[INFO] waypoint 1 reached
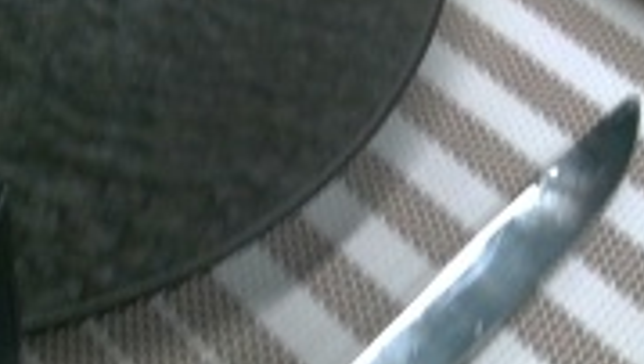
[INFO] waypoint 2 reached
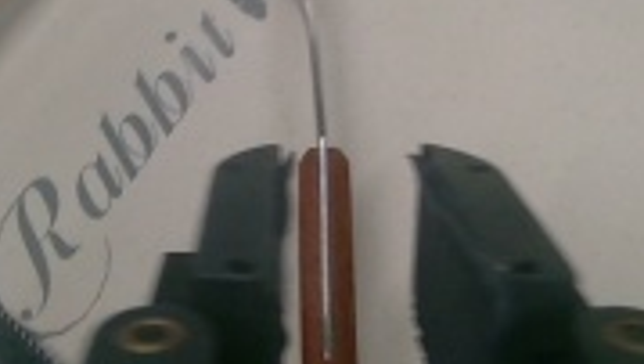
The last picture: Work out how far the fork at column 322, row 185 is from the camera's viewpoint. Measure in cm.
Approx. 16.8 cm.
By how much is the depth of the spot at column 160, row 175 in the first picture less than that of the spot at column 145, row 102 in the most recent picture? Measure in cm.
3.2 cm.
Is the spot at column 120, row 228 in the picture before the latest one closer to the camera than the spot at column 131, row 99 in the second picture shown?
Yes.
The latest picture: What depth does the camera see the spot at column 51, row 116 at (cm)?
Approx. 18.6 cm.
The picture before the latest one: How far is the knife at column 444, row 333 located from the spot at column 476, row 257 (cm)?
Approx. 1.8 cm.
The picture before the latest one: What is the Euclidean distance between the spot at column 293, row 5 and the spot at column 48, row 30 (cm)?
Approx. 5.7 cm.
